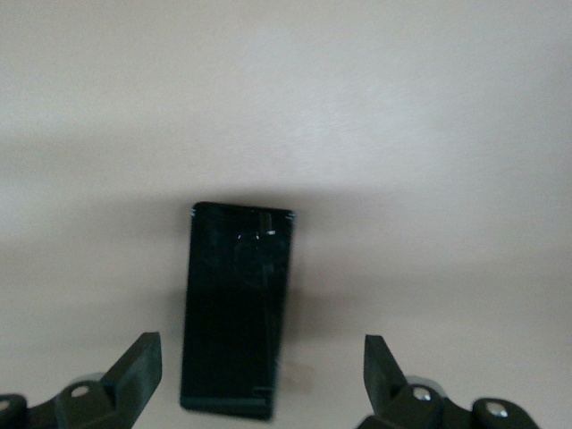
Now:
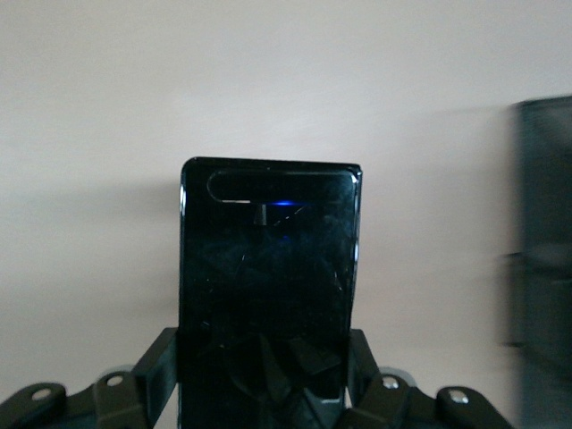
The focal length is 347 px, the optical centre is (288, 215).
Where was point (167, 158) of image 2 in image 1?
[250, 102]
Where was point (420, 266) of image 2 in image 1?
[555, 238]
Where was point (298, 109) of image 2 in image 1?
[405, 41]
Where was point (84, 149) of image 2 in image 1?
[158, 93]
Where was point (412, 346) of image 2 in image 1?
[541, 340]
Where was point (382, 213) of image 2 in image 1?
[507, 169]
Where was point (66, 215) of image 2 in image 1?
[136, 169]
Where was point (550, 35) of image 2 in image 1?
out of view
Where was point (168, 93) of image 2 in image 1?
[253, 26]
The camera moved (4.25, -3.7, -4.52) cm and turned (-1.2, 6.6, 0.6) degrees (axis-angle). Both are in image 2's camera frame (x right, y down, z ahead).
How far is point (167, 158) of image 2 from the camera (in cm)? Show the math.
Match in image 1: (250, 102)
Lens distortion: small
Corrected for the turn = (250, 102) rotated by (1.2, -6.6, -0.6) degrees = (207, 92)
Parallax in y = 92 - 158 = -66 px
Pixels from centre = 92 - 215 = -123 px
Depth = (focal length * move down - pixels from centre * move ahead) / parallax = (347 * (-3.7) - (-123) * (-4.52)) / (-66) = (-1283.9 - 555.96) / (-66) = -1839.86 / (-66) = 27.9 cm
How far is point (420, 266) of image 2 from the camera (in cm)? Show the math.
Match in image 1: (555, 238)
Lens distortion: small
Corrected for the turn = (555, 238) rotated by (1.2, -6.6, -0.6) degrees = (496, 227)
Parallax in x = 496 - 420 = 76 px
Pixels from centre = 496 - 288 = 208 px
Depth = (focal length * move right - pixels from centre * move ahead) / parallax = (347 * 4.25 - 208 * (-4.52)) / 76 = (1474.75 - (-940.16)) / 76 = 2414.91 / 76 = 31.8 cm
